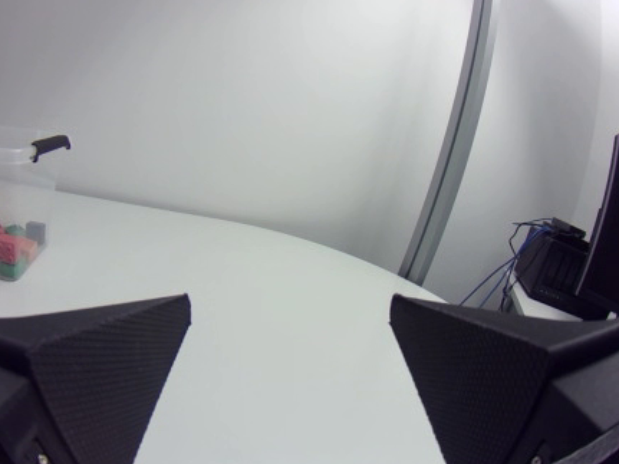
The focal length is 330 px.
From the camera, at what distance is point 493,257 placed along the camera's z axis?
118.4 centimetres

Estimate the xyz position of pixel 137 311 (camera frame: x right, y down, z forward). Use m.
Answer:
(-0.041, 0.019, 0.069)

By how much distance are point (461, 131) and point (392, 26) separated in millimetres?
366

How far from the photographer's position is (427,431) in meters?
0.294

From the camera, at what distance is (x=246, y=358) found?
34.9 cm

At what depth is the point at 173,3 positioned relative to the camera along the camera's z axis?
1.863 feet

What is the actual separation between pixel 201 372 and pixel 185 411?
0.189 ft

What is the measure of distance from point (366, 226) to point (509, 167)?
63.2cm

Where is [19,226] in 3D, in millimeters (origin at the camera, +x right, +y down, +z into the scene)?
(-358, -3, 286)

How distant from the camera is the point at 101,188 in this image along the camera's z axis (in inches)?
26.57

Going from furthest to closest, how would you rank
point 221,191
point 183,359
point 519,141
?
point 519,141 → point 221,191 → point 183,359

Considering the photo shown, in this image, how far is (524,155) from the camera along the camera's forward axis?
1.057m

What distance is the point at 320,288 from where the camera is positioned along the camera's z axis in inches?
22.78

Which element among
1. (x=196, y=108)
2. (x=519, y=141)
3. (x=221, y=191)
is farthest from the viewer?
(x=519, y=141)

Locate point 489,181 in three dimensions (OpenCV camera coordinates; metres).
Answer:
(0.644, -0.173, 1.036)

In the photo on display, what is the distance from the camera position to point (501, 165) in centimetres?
103.2

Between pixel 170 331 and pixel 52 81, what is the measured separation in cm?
82.1

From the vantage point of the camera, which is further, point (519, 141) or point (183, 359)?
point (519, 141)

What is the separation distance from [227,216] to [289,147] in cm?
23.2

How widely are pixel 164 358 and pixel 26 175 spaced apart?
35.9 cm

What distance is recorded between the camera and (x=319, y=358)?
0.388m

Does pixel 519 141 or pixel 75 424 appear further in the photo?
pixel 519 141

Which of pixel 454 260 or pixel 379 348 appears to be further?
pixel 454 260
